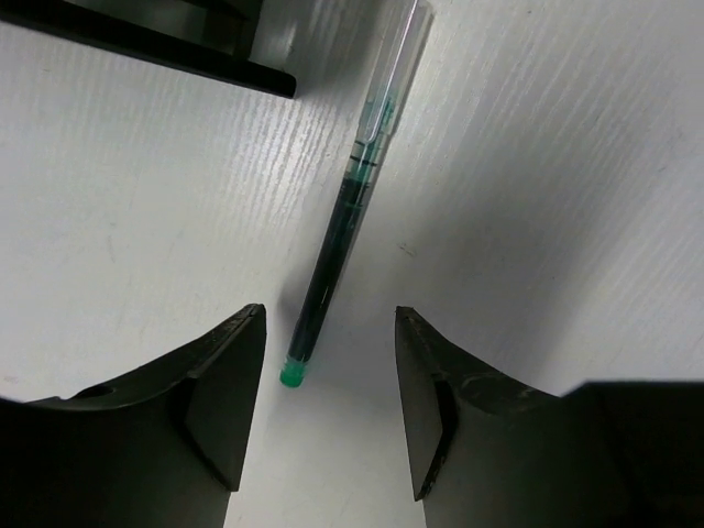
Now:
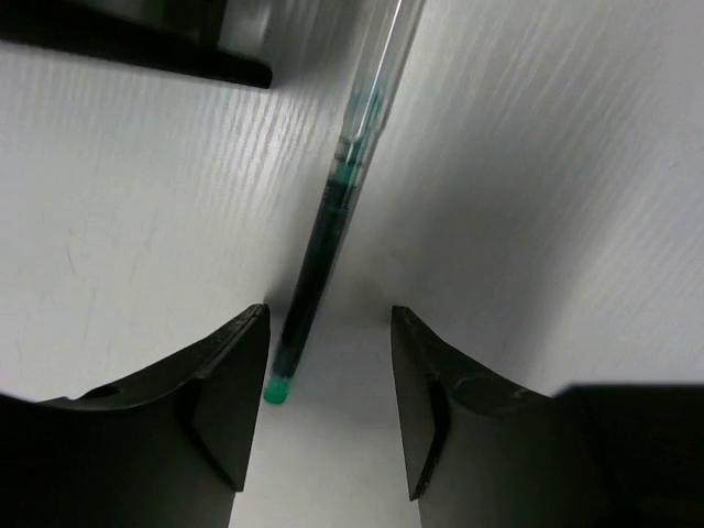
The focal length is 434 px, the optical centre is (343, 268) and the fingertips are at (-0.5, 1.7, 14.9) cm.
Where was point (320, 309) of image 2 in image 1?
[335, 298]
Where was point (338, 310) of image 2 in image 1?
[352, 299]
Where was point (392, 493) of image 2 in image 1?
[400, 482]
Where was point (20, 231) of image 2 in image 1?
[67, 222]
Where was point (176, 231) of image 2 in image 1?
[206, 224]
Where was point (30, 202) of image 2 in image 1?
[77, 194]
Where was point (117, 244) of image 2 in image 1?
[153, 236]
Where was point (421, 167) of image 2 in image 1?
[429, 168]
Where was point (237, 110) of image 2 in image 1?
[264, 116]
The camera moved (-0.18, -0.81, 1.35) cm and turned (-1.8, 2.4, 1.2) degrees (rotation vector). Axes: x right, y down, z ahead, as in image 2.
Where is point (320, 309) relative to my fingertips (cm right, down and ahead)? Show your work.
Same point in image 1: (335, 298)
Lens distortion: small
Without the rotation = (335, 298) rotated by (1.8, -2.4, -1.2) degrees = (317, 285)
Disparity in y = 285 − 309 = -24 px
Pixels from centre = 285 − 268 = 17 px
Depth = (focal length × move down − pixels from centre × move ahead) ÷ disparity = (434 × (-0.81) − 17 × 1.35) ÷ (-24) = (-351.54 − 22.95) ÷ (-24) = -374.49 ÷ (-24) = 15.6 cm
Right of the camera = (x − centre x) × depth ÷ focal length = (320 − 343) × 15.6 ÷ 434 = -0.8 cm
Down from the camera = (y − centre y) × depth ÷ focal length = (309 − 268) × 15.6 ÷ 434 = 1.5 cm
From the fingertips = (right, down, depth) − fingertips = (-0.8, 1.5, 15.6) − (-0.5, 1.7, 14.9) = (-0.3, -0.2, 0.7) cm
Between the fingers? maybe
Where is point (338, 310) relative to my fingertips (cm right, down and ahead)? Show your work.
Same point in image 1: (352, 299)
Lens distortion: small
Without the rotation = (352, 299) rotated by (1.8, -2.4, -1.2) degrees = (334, 285)
Disparity in y = 285 − 310 = -25 px
Pixels from centre = 285 − 268 = 17 px
Depth = (focal length × move down − pixels from centre × move ahead) ÷ disparity = (434 × (-0.81) − 17 × 1.35) ÷ (-25) = (-351.54 − 22.95) ÷ (-25) = -374.49 ÷ (-25) = 15.0 cm
Right of the camera = (x − centre x) × depth ÷ focal length = (338 − 343) × 15.0 ÷ 434 = -0.2 cm
Down from the camera = (y − centre y) × depth ÷ focal length = (310 − 268) × 15.0 ÷ 434 = 1.5 cm
From the fingertips = (right, down, depth) − fingertips = (-0.2, 1.5, 15.0) − (-0.5, 1.7, 14.9) = (0.3, -0.2, 0.1) cm
Between the fingers? yes
